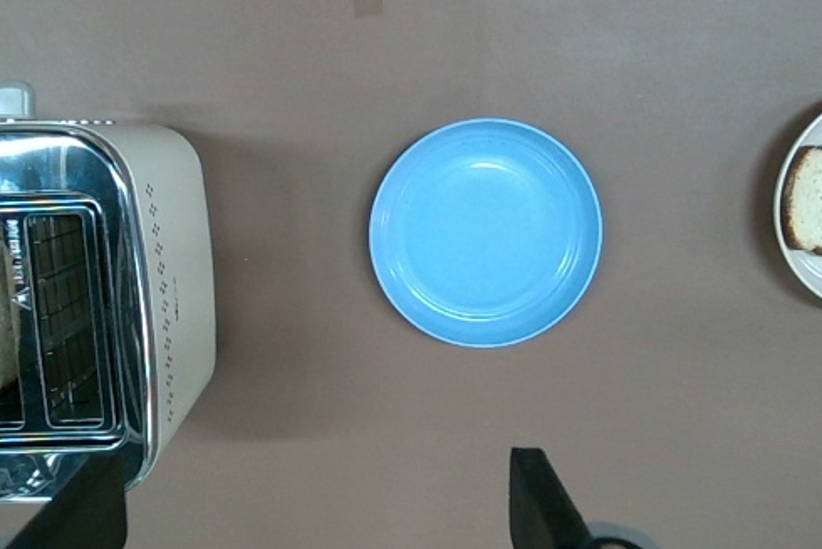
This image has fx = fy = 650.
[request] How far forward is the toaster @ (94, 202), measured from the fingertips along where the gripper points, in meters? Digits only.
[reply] 0.237
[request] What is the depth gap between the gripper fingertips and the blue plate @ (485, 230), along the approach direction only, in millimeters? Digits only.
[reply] 411
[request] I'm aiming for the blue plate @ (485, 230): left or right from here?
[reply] right
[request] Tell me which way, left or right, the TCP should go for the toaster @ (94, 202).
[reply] left
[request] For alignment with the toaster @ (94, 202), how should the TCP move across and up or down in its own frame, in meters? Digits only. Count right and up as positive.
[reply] (-0.154, 0.051)
